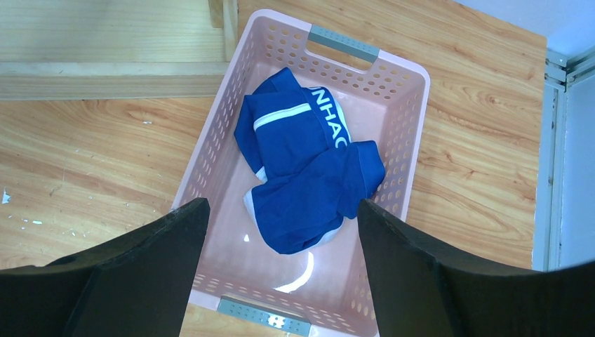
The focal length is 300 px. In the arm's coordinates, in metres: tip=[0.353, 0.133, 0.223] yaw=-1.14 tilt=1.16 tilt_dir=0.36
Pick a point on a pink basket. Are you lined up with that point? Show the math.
Pink basket: at (306, 287)
Going straight down, the gripper lands at: (262, 232)
Offset right in the image ≈ 0.053 m
Offset up in the image ≈ -0.059 m
Image right, in the arm's axes = (cos(yaw), sin(yaw)) = (cos(-1.14), sin(-1.14)) = (0.418, -0.909)
Image up, in the arm's axes = (-sin(yaw), cos(yaw)) = (0.909, 0.418)
Move = offset right · image right + offset up · image up = 0.053 · (0.418, -0.909) + (-0.059) · (0.909, 0.418) = (-0.031, -0.073) m
Target = tip + move = (0.353, 0.133) + (-0.031, -0.073) = (0.322, 0.060) m
Distance to move = √((-0.031)² + (-0.073)²) = 0.079 m
Lined up (within 0.02 m)? 0.079 ≥ 0.02, so no
